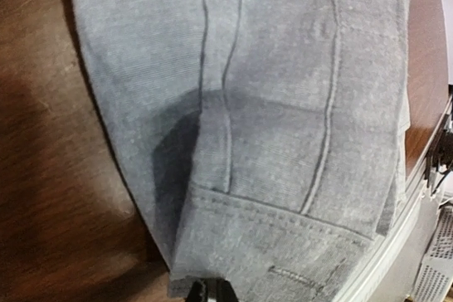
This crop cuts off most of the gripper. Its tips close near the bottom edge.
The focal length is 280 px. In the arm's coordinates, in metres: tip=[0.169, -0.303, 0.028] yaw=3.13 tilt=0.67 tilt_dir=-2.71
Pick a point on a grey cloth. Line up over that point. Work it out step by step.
Grey cloth: pixel (245, 60)
Spot straight below the gripper: (185, 269)
Offset right in the picture ≈ 0.013 m
Offset up in the picture ≈ 0.081 m
Picture right, in the arm's axes = (cos(yaw), sin(yaw)) = (cos(3.13), sin(3.13)) = (-1.000, 0.012)
Picture up, in the arm's axes = (-sin(yaw), cos(yaw)) = (-0.012, -1.000)
Move = offset right * picture right + offset up * picture up = 0.013 * (-1.000, 0.012) + 0.081 * (-0.012, -1.000) = (-0.014, -0.081) m
Goal = tip + move = (0.169, -0.303) + (-0.014, -0.081) = (0.155, -0.384) m
Length of the move = sqrt((-0.014)^2 + (-0.081)^2) = 0.082 m
Lined up before moving (within 0.02 m)? 0.082 >= 0.02, so no
